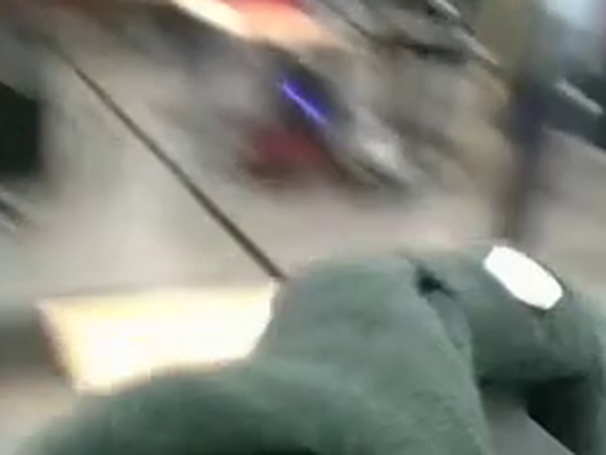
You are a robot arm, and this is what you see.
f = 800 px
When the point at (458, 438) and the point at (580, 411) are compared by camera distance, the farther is the point at (580, 411).
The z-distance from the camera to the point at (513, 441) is 80 millimetres.
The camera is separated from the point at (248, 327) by 1237 millimetres.
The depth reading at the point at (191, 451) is 86 millimetres.
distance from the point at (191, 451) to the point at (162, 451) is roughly 4 millimetres
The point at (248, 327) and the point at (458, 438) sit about 1174 millimetres from each other.
